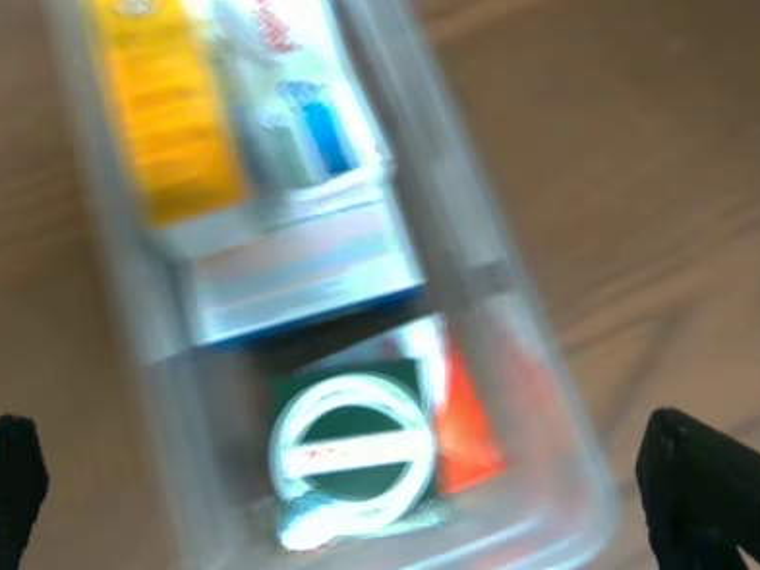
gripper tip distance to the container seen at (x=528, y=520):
22.9 cm.
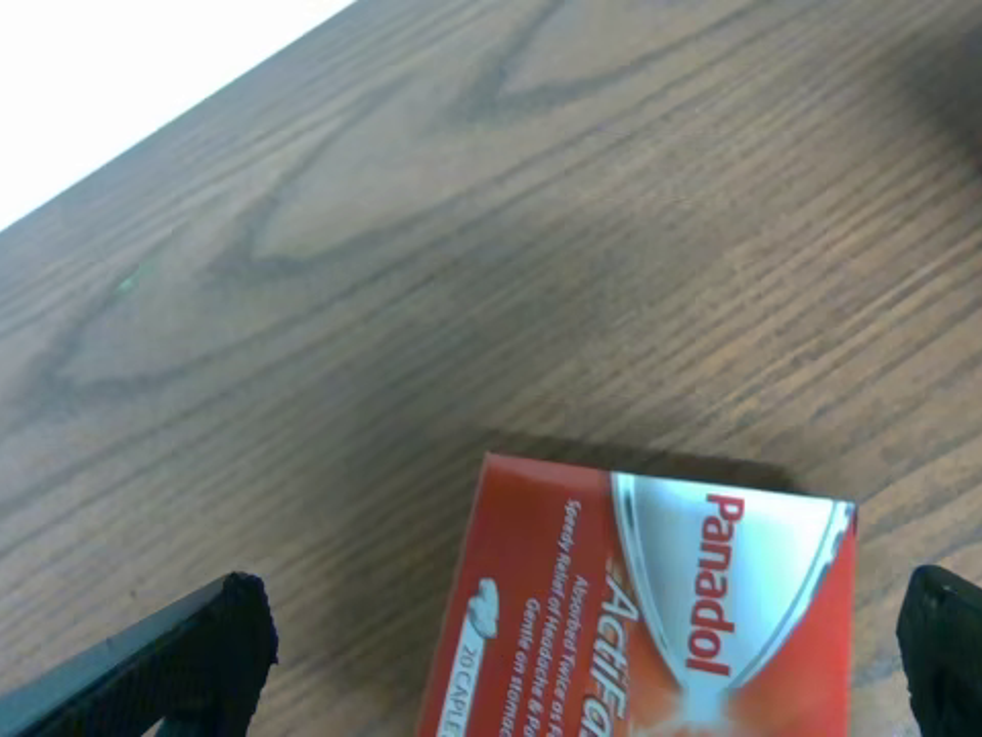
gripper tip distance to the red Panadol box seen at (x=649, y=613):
5.2 cm.
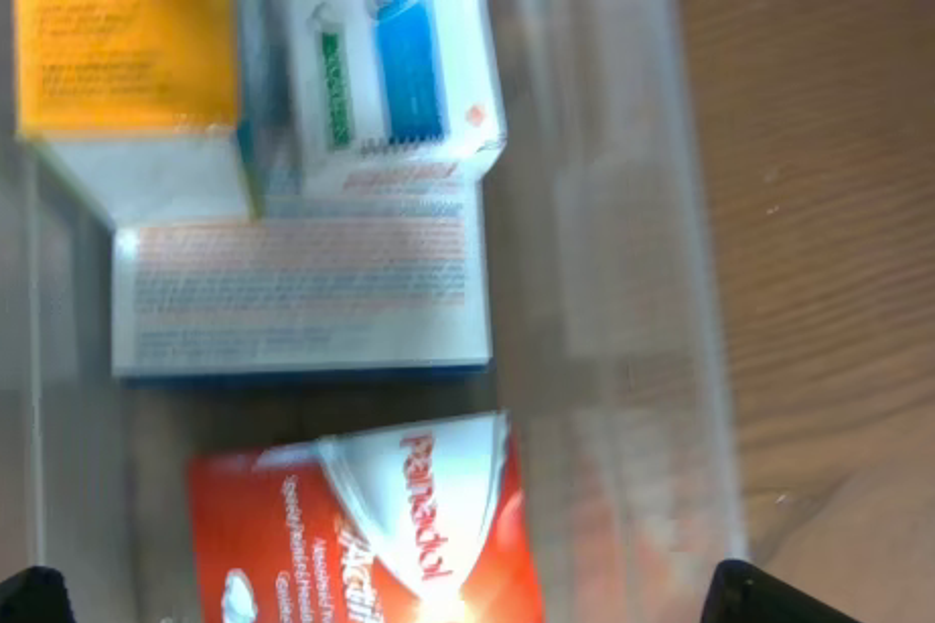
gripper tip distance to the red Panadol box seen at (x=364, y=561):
6.9 cm.
